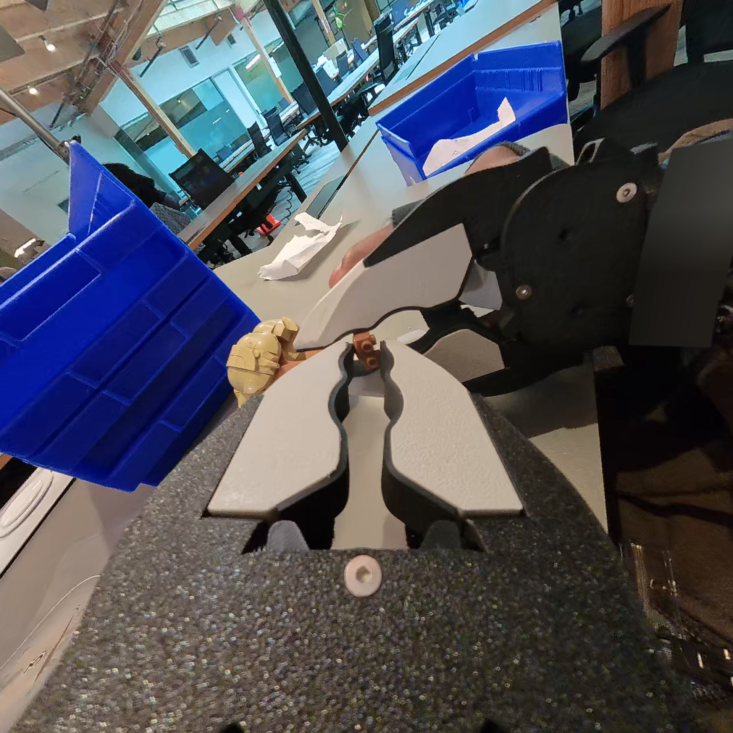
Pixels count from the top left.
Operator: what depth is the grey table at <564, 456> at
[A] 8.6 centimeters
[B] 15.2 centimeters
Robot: B
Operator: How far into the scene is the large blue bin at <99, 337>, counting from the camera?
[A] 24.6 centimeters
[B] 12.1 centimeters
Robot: A
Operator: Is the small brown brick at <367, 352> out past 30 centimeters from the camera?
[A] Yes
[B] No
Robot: B
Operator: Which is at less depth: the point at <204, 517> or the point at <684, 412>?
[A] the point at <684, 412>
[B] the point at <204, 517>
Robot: B
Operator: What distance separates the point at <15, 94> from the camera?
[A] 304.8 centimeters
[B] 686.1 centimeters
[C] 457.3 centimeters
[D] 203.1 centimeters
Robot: C
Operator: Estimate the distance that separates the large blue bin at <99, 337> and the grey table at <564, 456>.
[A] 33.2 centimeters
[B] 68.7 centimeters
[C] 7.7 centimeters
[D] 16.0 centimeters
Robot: A
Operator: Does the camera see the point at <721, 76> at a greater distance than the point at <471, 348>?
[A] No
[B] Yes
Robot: B
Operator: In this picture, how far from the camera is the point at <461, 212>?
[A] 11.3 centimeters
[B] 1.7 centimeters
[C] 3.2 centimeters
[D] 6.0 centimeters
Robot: A
